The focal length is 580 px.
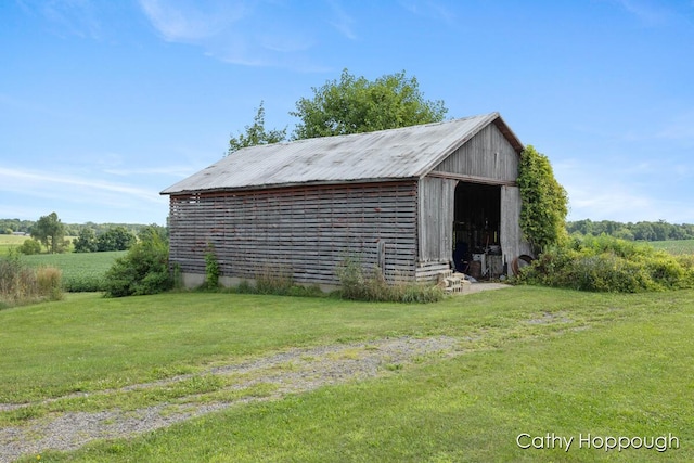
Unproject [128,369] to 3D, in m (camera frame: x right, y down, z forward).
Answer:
(-2.89, 1.82, 7.61)

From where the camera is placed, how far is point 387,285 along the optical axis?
15.5m

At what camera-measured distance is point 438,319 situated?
11.4 m

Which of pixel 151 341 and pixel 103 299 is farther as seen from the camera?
pixel 103 299

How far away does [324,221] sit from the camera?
1761cm

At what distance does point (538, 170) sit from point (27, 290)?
18490mm

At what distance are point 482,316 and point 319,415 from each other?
6.81 metres

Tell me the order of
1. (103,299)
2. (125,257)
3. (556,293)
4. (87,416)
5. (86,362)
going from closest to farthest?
1. (87,416)
2. (86,362)
3. (556,293)
4. (103,299)
5. (125,257)

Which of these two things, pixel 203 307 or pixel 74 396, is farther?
pixel 203 307

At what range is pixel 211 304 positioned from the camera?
16141 millimetres

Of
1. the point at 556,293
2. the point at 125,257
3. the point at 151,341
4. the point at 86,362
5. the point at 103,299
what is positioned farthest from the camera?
the point at 125,257

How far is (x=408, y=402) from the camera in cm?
585

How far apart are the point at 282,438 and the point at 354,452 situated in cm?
69

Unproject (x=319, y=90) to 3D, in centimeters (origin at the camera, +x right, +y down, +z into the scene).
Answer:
(-194, -990, 4047)

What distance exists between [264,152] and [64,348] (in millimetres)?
16381

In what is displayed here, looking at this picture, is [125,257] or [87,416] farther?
[125,257]

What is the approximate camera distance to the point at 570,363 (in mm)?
7547

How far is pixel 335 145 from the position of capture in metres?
21.6

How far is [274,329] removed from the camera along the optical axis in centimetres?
1068

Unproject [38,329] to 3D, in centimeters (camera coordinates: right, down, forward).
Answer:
(-672, 213, 1256)

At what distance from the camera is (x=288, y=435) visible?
5.03 m

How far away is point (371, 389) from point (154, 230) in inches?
821

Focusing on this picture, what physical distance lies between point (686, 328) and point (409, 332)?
16.1 ft
